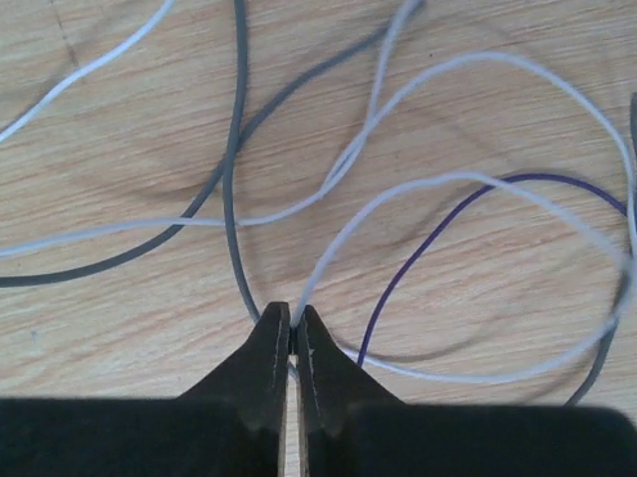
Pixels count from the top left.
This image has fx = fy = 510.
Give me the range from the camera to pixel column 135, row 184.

5.9 in

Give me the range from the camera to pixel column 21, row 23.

5.4 in

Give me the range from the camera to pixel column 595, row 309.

6.6 in

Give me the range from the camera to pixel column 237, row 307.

6.4 in

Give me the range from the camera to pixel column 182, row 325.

6.4 in

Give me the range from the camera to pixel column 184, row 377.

6.6 in

